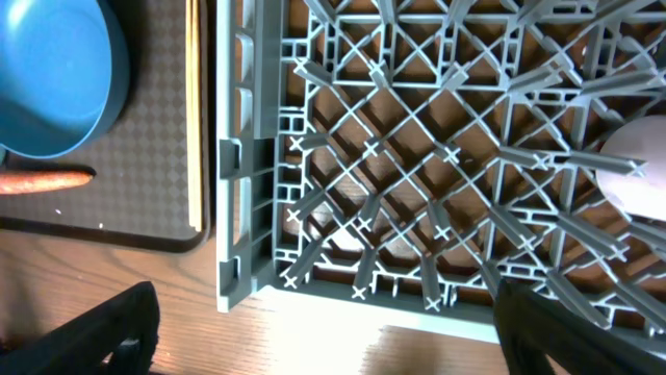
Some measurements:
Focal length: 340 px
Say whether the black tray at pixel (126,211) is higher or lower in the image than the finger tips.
higher

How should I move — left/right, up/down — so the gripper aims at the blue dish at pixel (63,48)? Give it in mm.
left 297 mm, up 56 mm

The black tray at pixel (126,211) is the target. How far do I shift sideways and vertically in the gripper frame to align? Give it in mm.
left 242 mm, down 121 mm

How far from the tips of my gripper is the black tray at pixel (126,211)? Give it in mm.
385 mm

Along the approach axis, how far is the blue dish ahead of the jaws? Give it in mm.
327 mm

